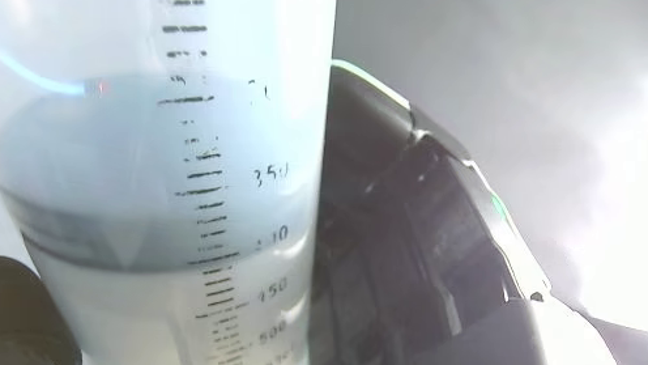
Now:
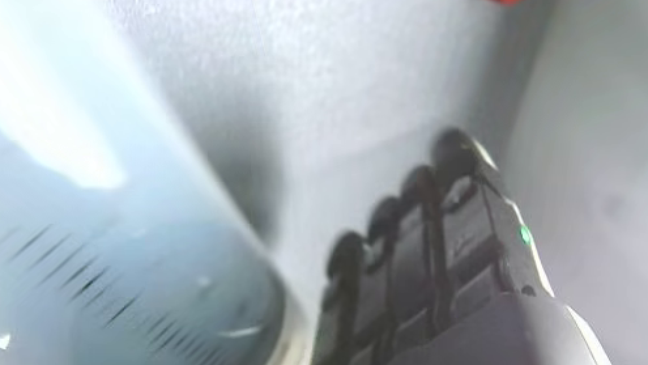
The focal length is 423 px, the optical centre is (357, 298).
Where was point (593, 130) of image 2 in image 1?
[411, 26]
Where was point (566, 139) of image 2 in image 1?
[389, 38]
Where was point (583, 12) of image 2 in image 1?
out of view
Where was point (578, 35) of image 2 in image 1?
out of view
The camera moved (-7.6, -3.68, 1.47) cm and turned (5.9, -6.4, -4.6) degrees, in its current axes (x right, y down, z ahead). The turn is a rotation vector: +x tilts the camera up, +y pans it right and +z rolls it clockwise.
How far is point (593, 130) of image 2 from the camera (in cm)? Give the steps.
Same point in image 1: (411, 26)
Lens distortion: small
Without the rotation = (411, 26) rotated by (-5.9, 6.4, 4.6) degrees = (475, 85)
Parallax in x = 475 - 593 = -118 px
Pixels from centre = 475 - 357 = 118 px
Depth = (focal length * move right - pixels from centre * move ahead) / parallax = (423 * (-7.6) - 118 * 1.47) / (-118) = (-3214.8 - 173.46) / (-118) = -3388.26 / (-118) = 28.7 cm
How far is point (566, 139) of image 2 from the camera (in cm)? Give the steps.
Same point in image 1: (389, 38)
Lens distortion: small
Without the rotation = (389, 38) rotated by (-5.9, 6.4, 4.6) degrees = (452, 96)
Parallax in x = 452 - 566 = -114 px
Pixels from centre = 452 - 357 = 95 px
Depth = (focal length * move right - pixels from centre * move ahead) / parallax = (423 * (-7.6) - 95 * 1.47) / (-114) = (-3214.8 - 139.65) / (-114) = -3354.45 / (-114) = 29.4 cm
